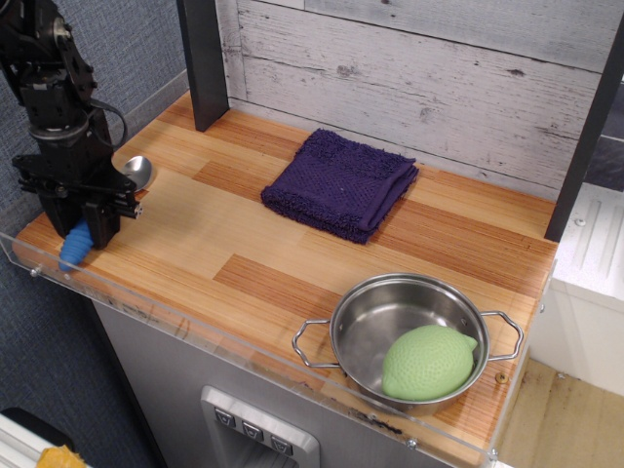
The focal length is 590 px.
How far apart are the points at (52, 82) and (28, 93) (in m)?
0.017
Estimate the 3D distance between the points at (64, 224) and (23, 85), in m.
0.130
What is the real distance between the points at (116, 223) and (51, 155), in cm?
8.2
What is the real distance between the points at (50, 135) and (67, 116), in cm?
1.8
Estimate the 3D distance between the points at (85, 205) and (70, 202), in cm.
2.5
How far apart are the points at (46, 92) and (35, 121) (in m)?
0.026
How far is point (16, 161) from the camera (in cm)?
45.4
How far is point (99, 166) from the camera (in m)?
0.454
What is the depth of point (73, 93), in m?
0.404
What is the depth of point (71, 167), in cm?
42.7
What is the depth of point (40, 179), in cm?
45.7
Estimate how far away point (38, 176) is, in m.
0.470
